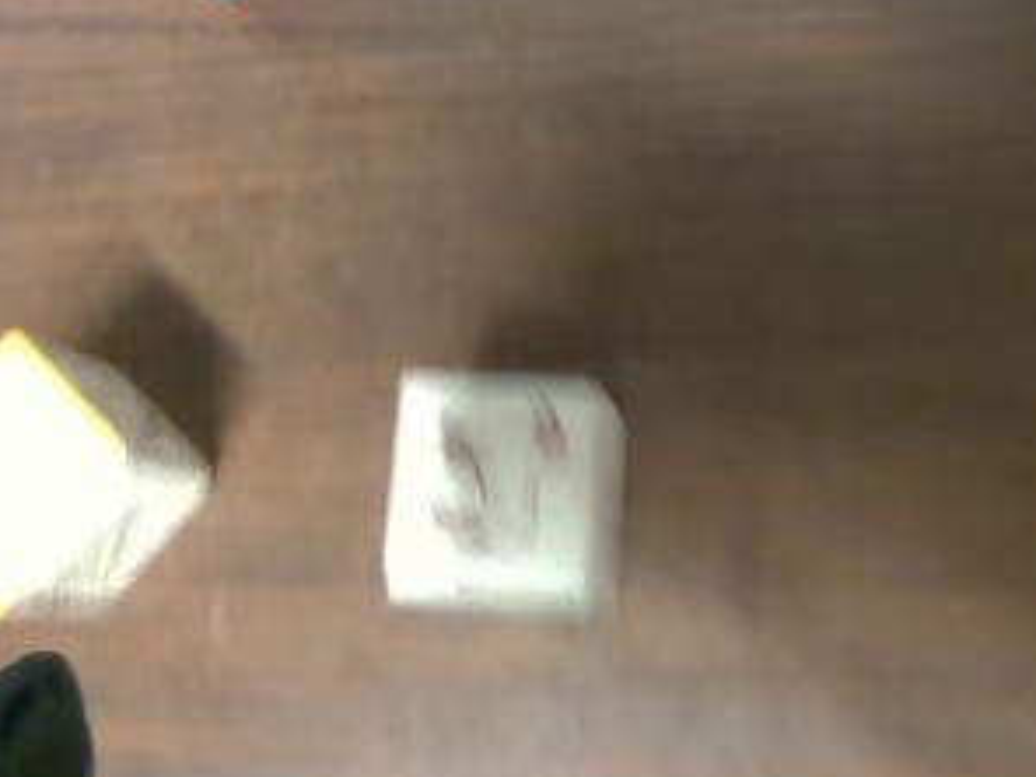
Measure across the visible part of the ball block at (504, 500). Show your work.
Physical size ~ 3.3 cm
Edges: (498, 611), (511, 377)
Size in the image = sqrt((511 - 498)**2 + (611 - 377)**2) = 234 px
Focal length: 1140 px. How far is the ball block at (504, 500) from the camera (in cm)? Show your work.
Depth = focal length * physical size / size in the image = 1140 * 3.3 / 234 = 16.1 cm
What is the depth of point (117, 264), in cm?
21.1
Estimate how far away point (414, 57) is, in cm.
21.2
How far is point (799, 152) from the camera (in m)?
0.20
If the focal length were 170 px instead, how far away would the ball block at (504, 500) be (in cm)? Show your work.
Depth = focal length * physical size / size in the image = 170 * 3.3 / 234 = 2.4 cm
